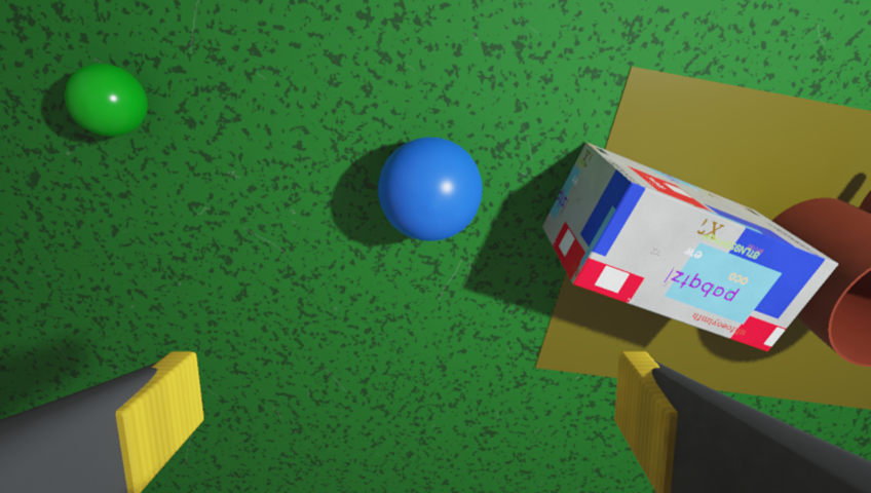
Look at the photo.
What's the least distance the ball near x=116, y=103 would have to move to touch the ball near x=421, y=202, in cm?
15 centimetres
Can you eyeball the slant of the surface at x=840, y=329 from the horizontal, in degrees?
89 deg
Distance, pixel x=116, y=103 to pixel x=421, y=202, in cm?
19 centimetres
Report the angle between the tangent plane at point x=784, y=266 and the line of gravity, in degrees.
90 deg
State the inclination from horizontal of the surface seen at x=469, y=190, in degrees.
49 deg
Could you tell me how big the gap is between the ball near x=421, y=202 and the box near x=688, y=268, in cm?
6 centimetres
